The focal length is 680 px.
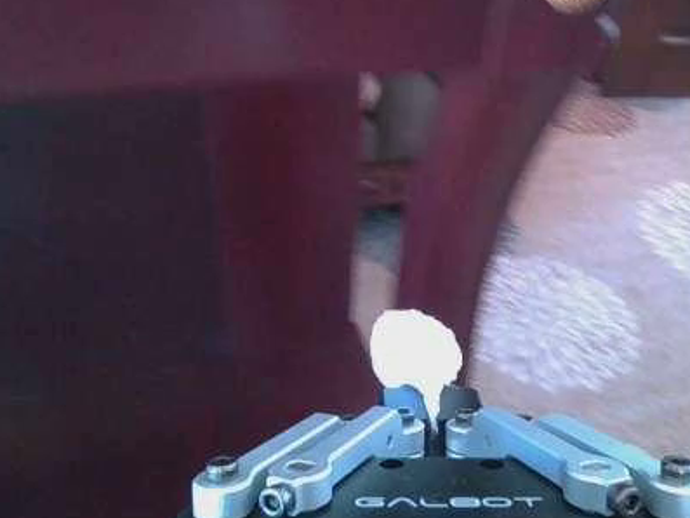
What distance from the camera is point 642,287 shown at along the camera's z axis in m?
1.241

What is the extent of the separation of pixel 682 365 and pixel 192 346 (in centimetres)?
77.7

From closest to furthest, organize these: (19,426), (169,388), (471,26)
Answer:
(471,26), (19,426), (169,388)

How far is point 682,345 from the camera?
3.675 ft

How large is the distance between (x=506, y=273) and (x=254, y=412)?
0.570 metres

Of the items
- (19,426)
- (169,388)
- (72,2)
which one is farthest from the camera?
(169,388)

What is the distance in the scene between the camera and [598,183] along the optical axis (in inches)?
60.26

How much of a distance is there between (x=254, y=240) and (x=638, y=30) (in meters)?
1.432

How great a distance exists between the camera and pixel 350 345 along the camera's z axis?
1028 mm

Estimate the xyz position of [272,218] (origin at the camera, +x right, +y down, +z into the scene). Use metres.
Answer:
(-0.092, -0.053, 0.875)

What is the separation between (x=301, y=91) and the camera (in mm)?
750

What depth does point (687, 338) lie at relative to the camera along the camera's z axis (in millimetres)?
1135

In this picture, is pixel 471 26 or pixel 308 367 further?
pixel 308 367

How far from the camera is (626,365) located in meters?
1.085

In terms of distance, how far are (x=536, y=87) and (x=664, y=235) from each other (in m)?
1.162

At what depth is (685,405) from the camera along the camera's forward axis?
3.345 feet

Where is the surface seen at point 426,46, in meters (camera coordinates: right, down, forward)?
(0.038, -0.099, 0.311)

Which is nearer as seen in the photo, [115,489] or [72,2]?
[72,2]

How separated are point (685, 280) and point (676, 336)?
0.166 m

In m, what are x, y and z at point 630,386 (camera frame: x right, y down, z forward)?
(0.451, 0.202, 1.052)

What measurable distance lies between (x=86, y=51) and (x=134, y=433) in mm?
716

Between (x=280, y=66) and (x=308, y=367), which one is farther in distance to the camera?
(x=308, y=367)

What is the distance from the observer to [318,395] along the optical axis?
95.3 cm
